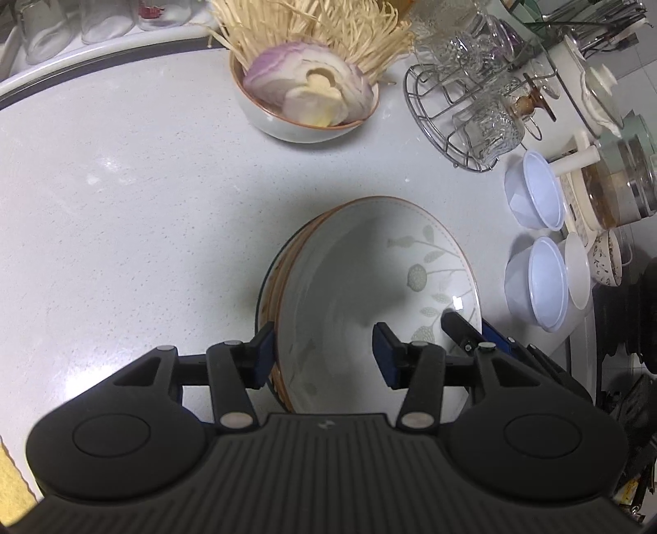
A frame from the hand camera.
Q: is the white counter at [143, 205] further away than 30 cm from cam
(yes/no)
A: No.
